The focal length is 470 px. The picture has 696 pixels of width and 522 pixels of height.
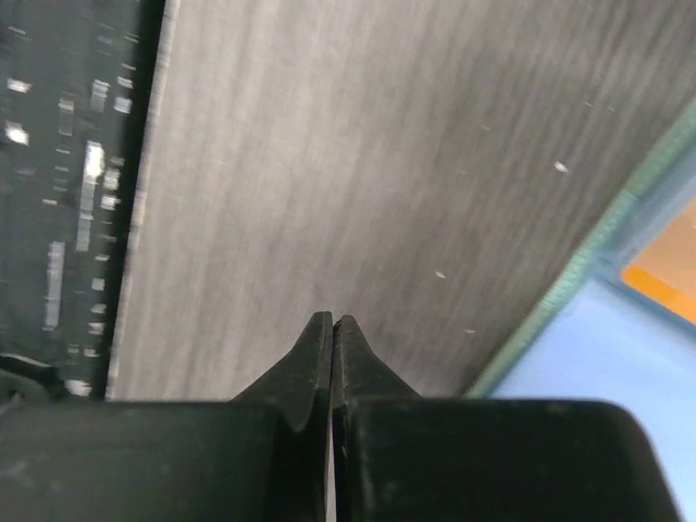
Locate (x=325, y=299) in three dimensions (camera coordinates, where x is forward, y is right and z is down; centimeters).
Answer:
(16.7, -0.8, 1.4)

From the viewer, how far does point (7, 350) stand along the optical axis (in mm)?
189

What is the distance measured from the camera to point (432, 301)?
162 mm

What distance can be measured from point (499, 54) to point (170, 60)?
0.329 feet

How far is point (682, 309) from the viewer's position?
0.14 metres

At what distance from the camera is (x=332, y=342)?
117mm

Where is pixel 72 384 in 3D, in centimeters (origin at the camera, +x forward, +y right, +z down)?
(19.2, -11.5, 5.1)

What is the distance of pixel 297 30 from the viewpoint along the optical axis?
140 millimetres

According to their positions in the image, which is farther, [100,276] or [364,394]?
[100,276]

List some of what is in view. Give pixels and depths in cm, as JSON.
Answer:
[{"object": "card holder", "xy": [646, 381], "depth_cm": 15.2}]

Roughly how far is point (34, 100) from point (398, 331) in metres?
0.15

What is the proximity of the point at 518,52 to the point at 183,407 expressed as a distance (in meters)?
0.14

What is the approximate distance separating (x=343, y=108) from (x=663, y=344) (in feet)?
0.40

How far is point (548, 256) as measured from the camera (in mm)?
152

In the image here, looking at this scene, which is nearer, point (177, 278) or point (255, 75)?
point (255, 75)

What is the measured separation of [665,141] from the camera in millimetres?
135

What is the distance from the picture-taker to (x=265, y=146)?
0.499 ft

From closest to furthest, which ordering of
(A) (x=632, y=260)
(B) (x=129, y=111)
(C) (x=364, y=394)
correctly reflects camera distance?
(C) (x=364, y=394) → (A) (x=632, y=260) → (B) (x=129, y=111)
